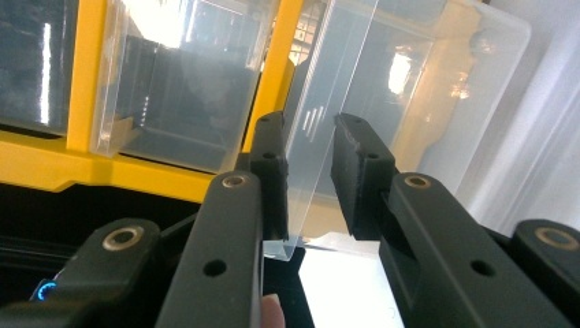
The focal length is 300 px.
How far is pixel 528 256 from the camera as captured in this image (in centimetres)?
6.3

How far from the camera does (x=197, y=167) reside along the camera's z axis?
18.4 centimetres

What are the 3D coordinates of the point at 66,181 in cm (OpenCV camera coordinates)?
(-12.2, 0.9, 16.0)

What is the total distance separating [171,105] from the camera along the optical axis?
17.3 cm

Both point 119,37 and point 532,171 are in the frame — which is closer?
point 532,171

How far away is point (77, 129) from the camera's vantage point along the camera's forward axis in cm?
15.9

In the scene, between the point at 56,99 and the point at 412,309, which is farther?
the point at 56,99

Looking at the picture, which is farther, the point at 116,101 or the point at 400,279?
the point at 116,101

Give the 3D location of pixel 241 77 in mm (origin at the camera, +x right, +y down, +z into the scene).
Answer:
(-29, -51, 174)

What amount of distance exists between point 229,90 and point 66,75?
87 millimetres

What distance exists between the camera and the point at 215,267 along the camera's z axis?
5.7 cm

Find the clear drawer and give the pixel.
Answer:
(383, 89)

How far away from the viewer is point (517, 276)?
2.07 inches

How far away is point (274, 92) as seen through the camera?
170mm

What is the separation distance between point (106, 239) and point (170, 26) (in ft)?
0.446

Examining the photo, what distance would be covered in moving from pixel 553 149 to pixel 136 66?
204 millimetres

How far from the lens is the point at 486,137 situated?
155 mm

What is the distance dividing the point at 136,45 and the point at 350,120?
124mm
